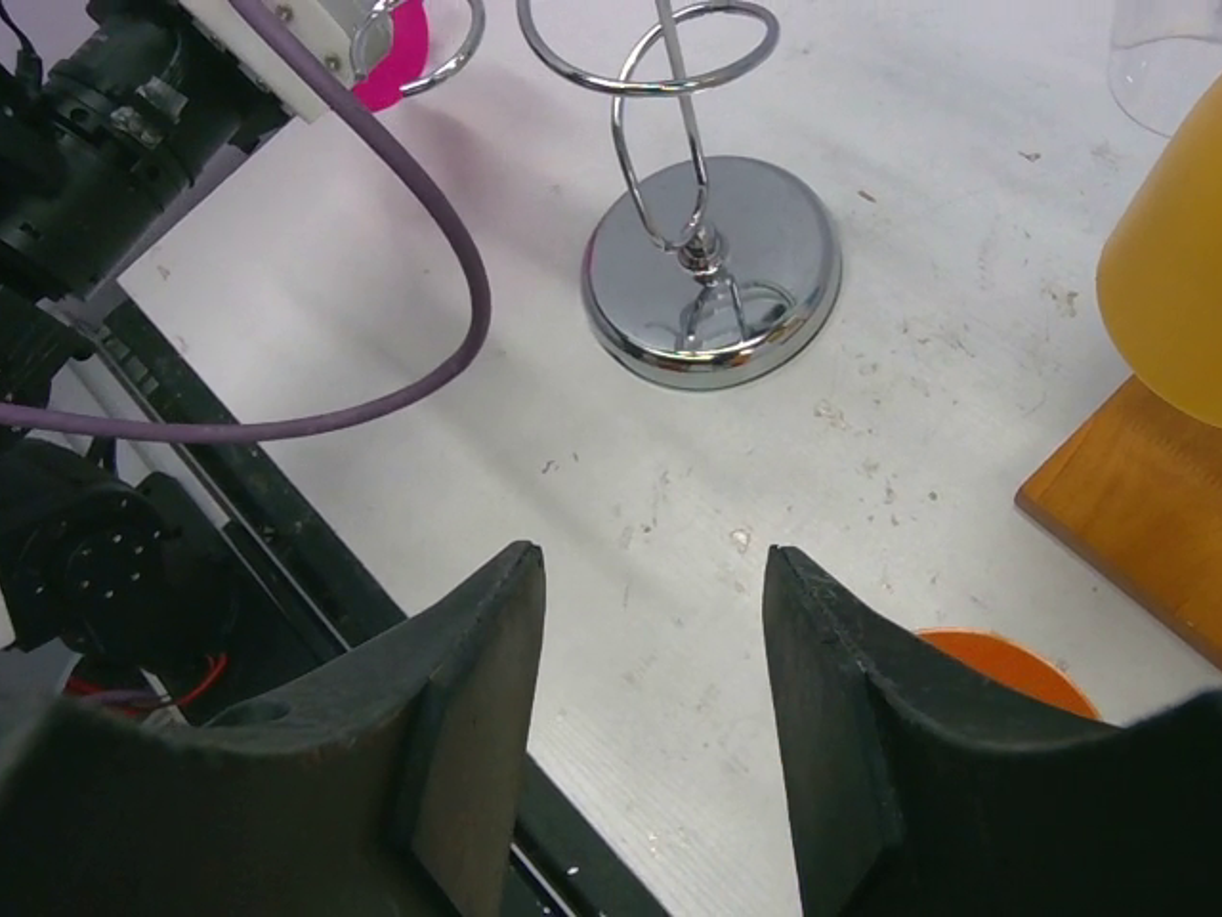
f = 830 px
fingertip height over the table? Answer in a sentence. The tips are 10.1 inches up.
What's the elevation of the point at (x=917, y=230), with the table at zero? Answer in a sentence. Its height is 0.0 inches.
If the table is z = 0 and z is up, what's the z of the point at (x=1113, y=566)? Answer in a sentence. It's 0.7 inches up.
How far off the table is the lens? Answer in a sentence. It's 15.6 inches up.
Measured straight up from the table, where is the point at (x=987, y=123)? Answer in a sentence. Its height is 0.0 inches.
